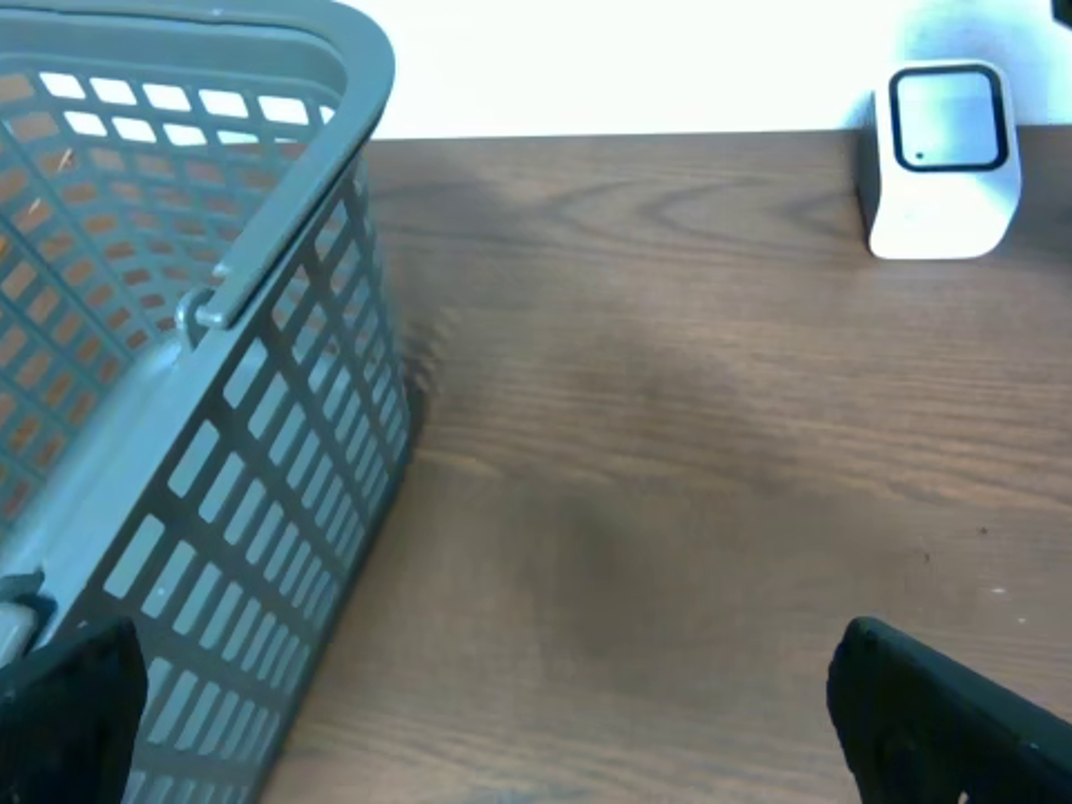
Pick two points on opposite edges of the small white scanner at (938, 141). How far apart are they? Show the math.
Physical size: about 13.8 cm
Edges: (938, 61), (938, 257)
Apparent size = 257 - 61 = 196 px
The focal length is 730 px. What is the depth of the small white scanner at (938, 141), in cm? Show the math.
Depth = focal length * physical size / apparent size = 730 * 13.8 / 196 = 51.4 cm
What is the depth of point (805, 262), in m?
0.546
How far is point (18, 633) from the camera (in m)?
0.168
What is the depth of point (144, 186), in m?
0.434
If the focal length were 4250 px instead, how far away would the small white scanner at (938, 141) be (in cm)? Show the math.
Depth = focal length * physical size / apparent size = 4250 * 13.8 / 196 = 299.2 cm
